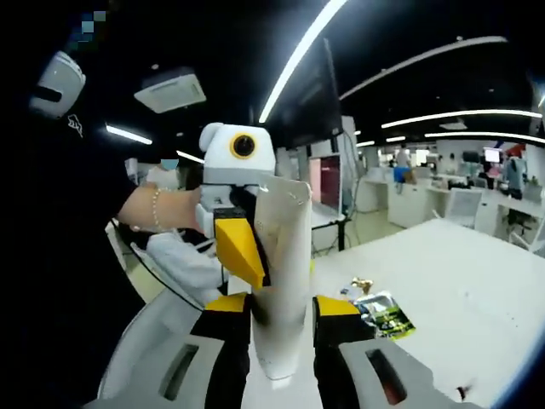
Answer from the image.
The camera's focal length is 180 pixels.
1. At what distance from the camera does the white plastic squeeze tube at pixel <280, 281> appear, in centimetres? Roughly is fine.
Around 9 centimetres
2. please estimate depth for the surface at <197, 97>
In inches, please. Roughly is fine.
Around 89 inches
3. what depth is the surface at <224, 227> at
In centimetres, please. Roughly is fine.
Around 10 centimetres
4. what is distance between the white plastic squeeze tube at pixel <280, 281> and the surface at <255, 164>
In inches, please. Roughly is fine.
Around 5 inches
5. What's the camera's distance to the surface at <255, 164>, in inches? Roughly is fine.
Around 7 inches
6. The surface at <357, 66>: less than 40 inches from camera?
No
